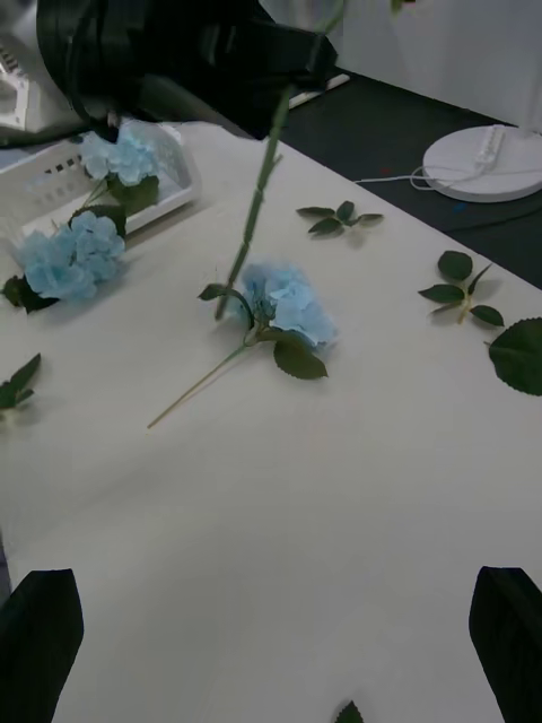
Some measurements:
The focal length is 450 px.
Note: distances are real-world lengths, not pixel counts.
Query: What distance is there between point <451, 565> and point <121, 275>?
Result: 66.2 centimeters
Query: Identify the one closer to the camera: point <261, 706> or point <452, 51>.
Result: point <261, 706>
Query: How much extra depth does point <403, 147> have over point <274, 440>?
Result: 166.5 centimeters
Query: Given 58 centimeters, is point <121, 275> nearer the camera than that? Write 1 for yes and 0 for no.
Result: 0
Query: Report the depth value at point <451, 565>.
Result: 40.7 centimeters
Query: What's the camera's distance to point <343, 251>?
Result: 69.9 centimeters
